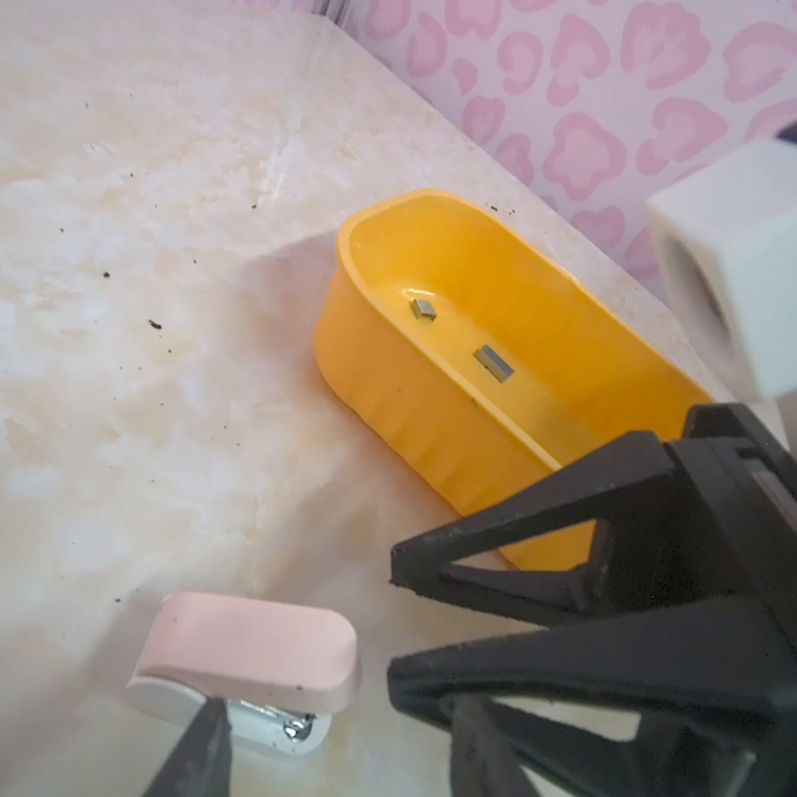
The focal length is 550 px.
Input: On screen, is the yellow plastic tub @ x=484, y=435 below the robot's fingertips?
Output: No.
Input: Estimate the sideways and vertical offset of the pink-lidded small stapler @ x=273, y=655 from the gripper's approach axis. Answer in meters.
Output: The gripper should go 0.016 meters left and 0.033 meters down.
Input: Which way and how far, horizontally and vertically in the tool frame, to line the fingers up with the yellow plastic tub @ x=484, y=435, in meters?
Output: The alignment correction needed for the yellow plastic tub @ x=484, y=435 in the gripper frame is 0.064 meters right and 0.021 meters down.
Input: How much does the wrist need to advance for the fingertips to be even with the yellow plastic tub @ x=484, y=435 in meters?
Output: It's 0.137 meters.
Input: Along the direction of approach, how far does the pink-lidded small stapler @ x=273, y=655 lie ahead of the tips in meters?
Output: About 0.044 meters.
